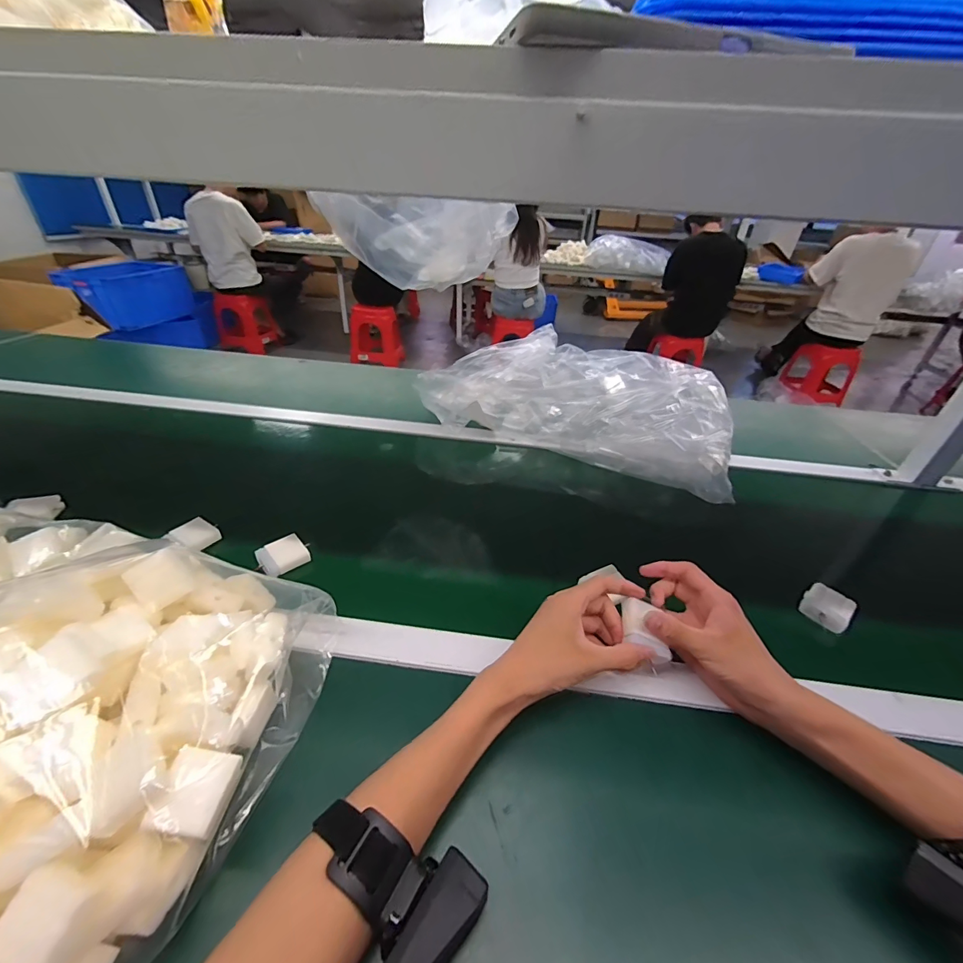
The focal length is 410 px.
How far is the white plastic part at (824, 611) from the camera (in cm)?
46.9
